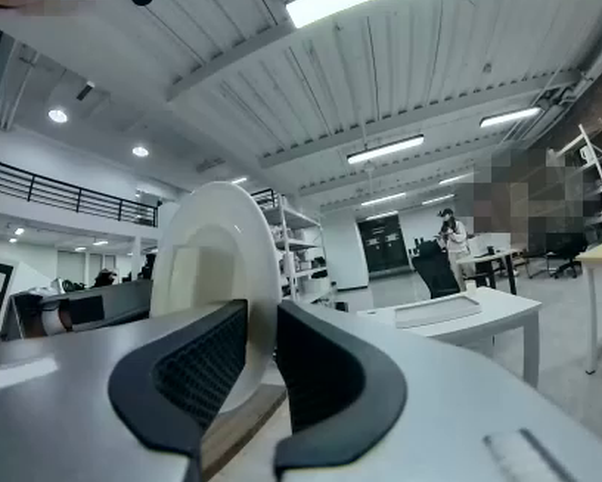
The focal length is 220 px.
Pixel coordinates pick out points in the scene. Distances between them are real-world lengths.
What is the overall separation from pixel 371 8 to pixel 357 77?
0.861m

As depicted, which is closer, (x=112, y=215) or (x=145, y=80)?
(x=145, y=80)

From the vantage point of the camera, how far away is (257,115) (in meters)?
2.140

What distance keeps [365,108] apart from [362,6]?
4.721ft

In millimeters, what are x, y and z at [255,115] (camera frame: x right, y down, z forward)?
(-471, -1361, 2136)

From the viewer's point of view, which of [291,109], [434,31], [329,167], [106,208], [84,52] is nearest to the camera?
[84,52]

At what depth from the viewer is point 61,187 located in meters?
3.724

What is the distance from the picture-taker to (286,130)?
253.4 centimetres

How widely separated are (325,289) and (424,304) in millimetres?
2575

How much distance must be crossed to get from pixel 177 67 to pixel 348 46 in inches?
56.75

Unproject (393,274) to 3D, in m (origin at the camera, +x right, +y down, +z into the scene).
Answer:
(2.545, 0.977, 6.149)

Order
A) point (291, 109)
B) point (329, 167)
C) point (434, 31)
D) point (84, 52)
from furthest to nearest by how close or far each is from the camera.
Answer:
point (329, 167)
point (291, 109)
point (434, 31)
point (84, 52)

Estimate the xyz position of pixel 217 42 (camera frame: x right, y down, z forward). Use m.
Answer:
(-0.579, -1.446, 1.149)

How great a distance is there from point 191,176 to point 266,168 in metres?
4.777

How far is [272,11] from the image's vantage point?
998 millimetres

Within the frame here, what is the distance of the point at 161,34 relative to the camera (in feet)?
3.093

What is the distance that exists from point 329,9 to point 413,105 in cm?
201.5

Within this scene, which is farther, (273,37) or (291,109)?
(291,109)

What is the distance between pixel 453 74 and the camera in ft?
5.968

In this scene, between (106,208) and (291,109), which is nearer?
(291,109)

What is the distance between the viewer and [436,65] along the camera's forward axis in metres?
1.681

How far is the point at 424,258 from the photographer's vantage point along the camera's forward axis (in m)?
2.180

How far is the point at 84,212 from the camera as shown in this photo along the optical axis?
4.491m
